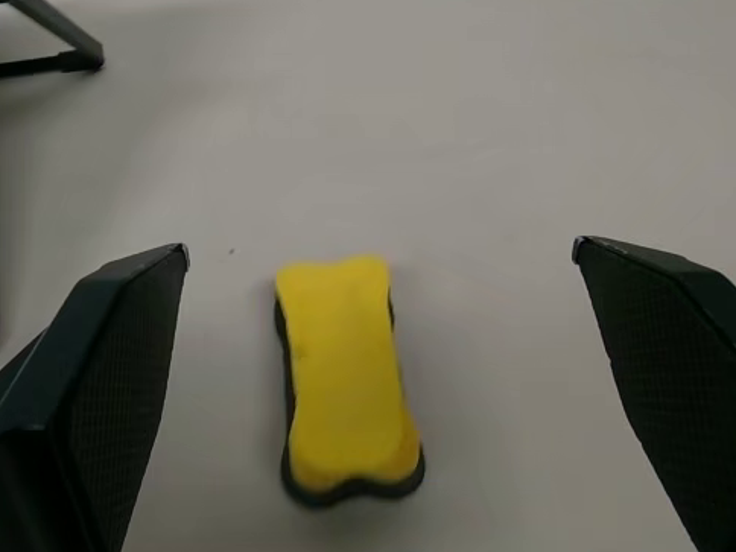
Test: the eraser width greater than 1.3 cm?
yes
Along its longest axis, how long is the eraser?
7.0 cm
